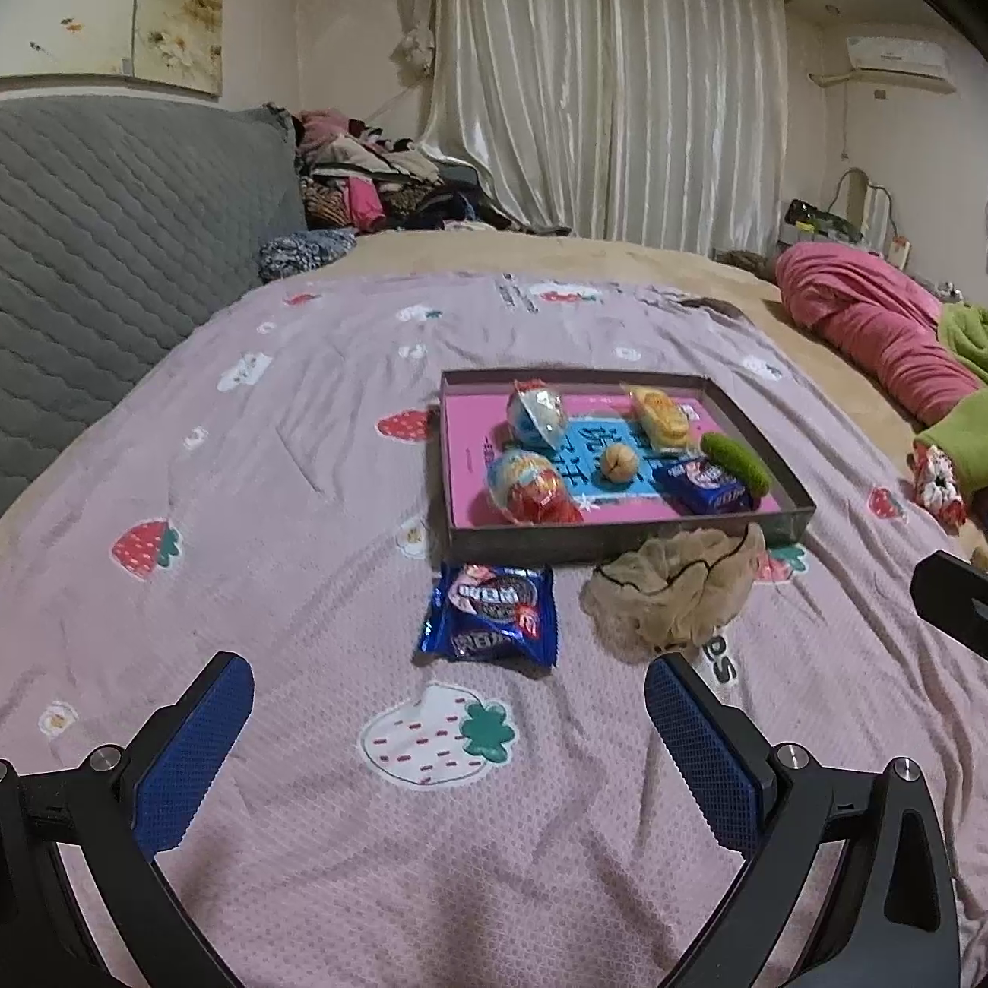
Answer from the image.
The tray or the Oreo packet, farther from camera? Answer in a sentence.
Of the tray and the Oreo packet, the camera is farther from the tray.
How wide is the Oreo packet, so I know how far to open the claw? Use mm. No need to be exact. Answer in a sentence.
A gripper closing on the Oreo packet needs an opening of about 74 mm.
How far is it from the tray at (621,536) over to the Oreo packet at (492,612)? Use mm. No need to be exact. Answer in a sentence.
The straight-line distance between the tray and the Oreo packet is 112 mm.
